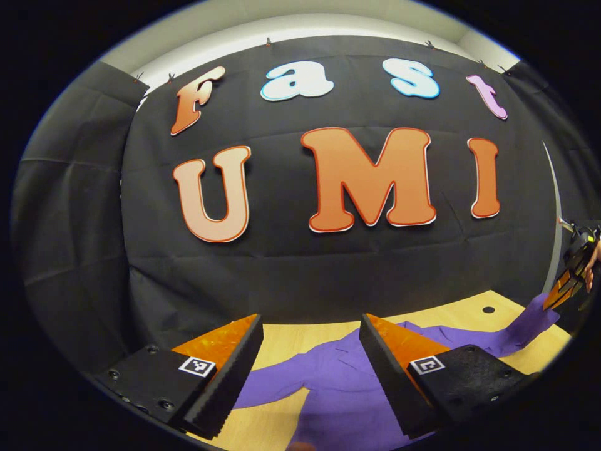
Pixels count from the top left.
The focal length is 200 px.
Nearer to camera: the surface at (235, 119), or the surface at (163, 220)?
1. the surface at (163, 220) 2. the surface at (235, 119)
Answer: 2
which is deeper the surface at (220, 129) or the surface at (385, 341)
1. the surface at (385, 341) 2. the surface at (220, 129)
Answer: 2
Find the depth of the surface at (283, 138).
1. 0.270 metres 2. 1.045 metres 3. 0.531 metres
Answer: 3
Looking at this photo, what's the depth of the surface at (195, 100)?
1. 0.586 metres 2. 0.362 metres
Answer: 1
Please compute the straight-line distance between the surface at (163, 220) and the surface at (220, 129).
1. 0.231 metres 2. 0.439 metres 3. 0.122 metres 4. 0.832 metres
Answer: 2
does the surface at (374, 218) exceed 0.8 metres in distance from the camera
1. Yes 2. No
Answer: 2
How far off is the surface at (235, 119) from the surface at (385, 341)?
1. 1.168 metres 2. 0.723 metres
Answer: 2
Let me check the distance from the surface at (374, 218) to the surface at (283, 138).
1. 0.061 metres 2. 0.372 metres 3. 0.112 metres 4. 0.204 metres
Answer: 2
